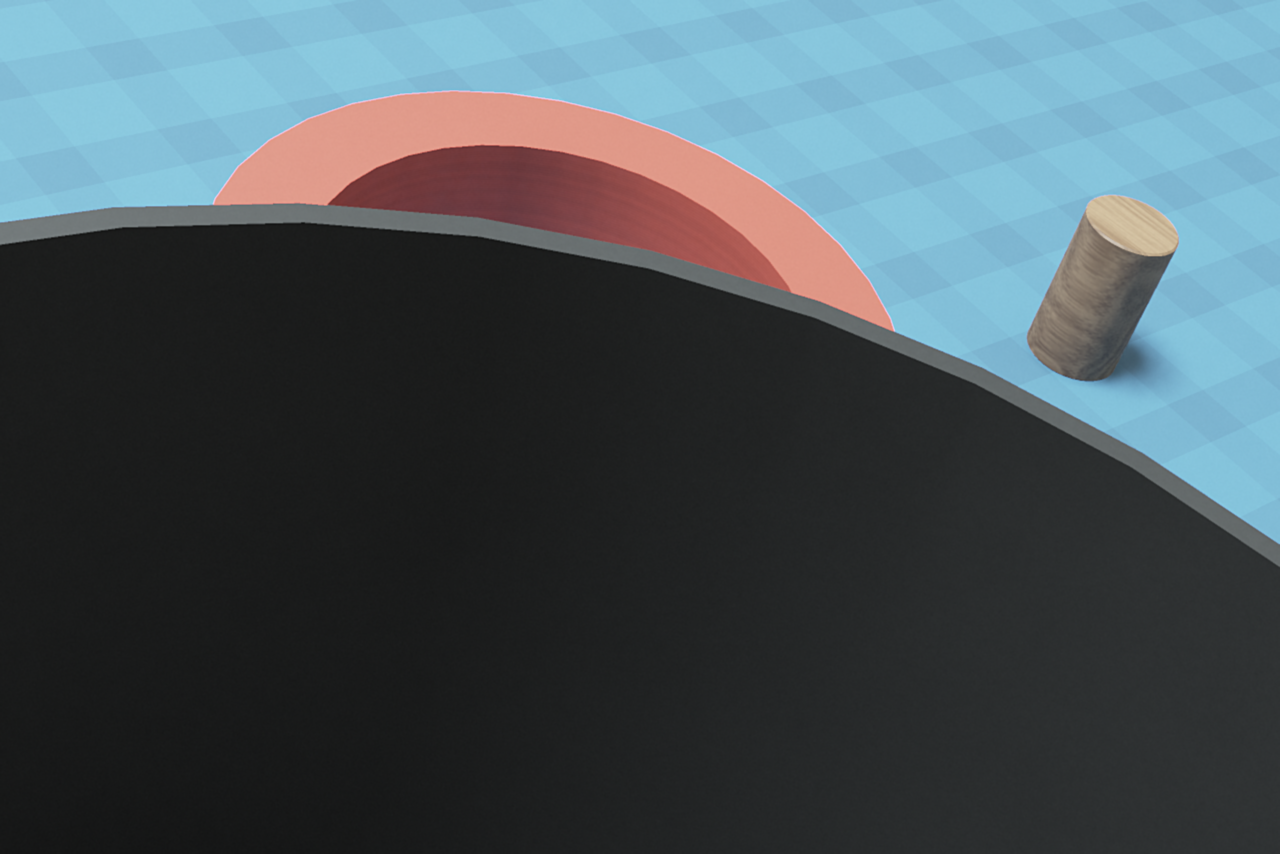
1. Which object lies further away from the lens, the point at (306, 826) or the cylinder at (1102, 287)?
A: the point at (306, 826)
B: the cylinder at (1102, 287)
B
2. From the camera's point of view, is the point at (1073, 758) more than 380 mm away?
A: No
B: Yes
A
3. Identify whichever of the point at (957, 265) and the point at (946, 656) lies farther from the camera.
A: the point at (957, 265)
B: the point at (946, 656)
A
